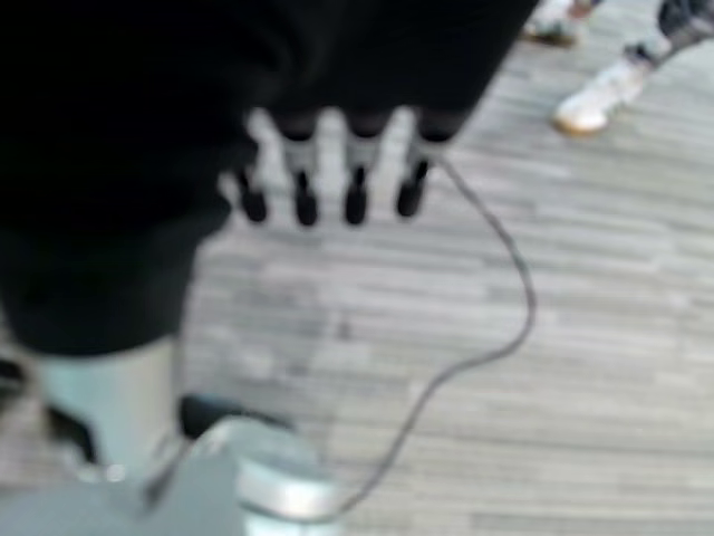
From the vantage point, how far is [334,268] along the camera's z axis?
0.680 m

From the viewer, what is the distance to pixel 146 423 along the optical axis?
0.628ft

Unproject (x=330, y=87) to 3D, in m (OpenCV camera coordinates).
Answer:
(-0.003, -0.055, 0.098)

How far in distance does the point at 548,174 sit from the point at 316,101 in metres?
0.932

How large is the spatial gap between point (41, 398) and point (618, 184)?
3.711 feet

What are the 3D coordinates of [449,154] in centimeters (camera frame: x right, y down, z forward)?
(25.9, -31.0, 83.9)

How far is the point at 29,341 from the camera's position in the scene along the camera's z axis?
0.156 m

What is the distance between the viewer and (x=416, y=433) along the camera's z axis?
1.878ft

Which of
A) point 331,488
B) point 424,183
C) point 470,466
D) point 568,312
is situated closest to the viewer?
point 424,183

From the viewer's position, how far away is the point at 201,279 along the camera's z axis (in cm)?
64.2

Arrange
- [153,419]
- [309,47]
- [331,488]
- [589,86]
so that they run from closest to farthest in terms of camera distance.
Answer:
1. [309,47]
2. [153,419]
3. [331,488]
4. [589,86]

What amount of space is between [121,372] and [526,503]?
0.628 meters

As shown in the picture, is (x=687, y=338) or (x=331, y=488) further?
(x=687, y=338)

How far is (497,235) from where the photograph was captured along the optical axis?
0.762 meters

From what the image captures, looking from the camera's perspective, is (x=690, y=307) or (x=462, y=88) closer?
(x=462, y=88)

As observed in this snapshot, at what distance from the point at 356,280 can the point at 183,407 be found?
361 millimetres

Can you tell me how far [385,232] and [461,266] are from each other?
16.8cm

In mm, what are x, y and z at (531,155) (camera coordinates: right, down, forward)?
(473, -319, 872)

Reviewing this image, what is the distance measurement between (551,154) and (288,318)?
77.5 centimetres

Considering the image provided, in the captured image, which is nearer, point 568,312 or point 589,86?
point 568,312

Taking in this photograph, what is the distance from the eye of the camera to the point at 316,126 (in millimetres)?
117

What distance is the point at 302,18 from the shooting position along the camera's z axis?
0.232 ft

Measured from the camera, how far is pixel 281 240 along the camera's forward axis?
2.277 ft
